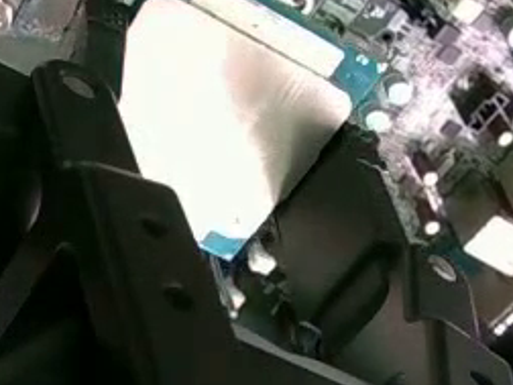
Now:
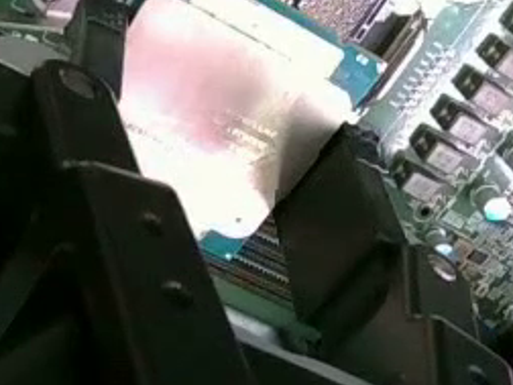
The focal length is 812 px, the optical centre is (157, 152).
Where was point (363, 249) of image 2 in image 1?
on the gripper
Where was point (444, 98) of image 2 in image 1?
hidden
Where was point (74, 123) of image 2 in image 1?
on the gripper
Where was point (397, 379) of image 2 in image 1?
on the gripper
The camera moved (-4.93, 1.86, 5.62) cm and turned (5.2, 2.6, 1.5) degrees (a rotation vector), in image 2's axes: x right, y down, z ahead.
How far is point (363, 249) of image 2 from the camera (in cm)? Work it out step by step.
In image 1: it moves with the camera, so can't triangulate
Depth by eye ≈ 12.7 cm
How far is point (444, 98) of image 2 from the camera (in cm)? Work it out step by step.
In image 1: hidden, so can't triangulate
Depth by eye ≈ 22.3 cm
